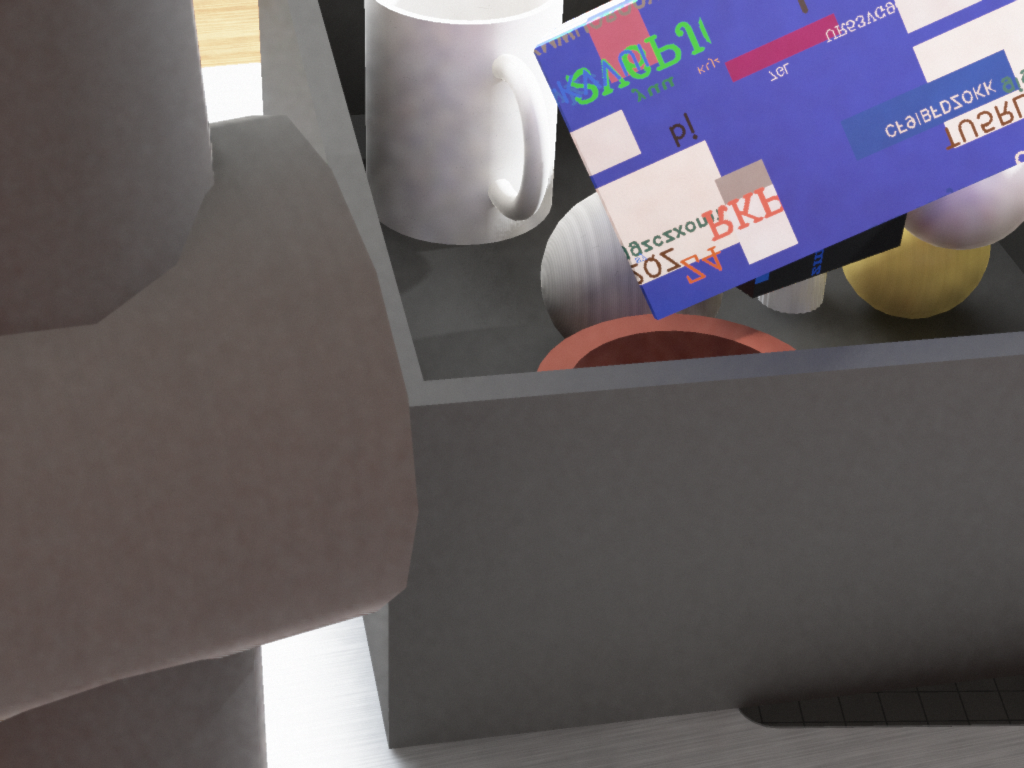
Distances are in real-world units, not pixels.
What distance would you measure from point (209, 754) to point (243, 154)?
0.388ft

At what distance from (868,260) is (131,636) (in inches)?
17.34

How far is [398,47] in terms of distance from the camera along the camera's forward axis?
736 millimetres

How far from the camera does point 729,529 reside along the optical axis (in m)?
0.527

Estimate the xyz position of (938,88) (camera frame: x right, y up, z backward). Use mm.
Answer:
(119, 82, -534)

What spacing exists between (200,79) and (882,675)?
0.323m

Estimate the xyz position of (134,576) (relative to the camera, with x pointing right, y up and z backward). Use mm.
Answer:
(-64, -32, -323)

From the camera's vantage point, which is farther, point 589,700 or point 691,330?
point 691,330

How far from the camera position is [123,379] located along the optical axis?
317 millimetres

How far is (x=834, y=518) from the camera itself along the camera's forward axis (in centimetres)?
53.2

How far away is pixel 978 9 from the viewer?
20.78 inches

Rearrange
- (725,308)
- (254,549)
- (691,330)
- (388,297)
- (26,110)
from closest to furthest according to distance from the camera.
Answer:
1. (26,110)
2. (254,549)
3. (388,297)
4. (691,330)
5. (725,308)

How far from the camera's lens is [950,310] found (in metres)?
0.748

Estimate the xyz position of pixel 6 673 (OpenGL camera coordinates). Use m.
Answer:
(-0.086, -0.049, -0.325)

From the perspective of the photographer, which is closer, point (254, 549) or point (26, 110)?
point (26, 110)

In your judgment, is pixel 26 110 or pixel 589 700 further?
pixel 589 700

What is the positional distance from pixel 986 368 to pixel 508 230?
302 mm

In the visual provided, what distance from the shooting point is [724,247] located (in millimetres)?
550

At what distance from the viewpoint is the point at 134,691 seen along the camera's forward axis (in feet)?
1.158

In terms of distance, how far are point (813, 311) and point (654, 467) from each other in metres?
0.254

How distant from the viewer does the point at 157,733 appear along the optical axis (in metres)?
0.363

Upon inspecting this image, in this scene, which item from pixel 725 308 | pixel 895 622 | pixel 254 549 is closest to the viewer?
pixel 254 549

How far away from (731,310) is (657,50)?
220 mm
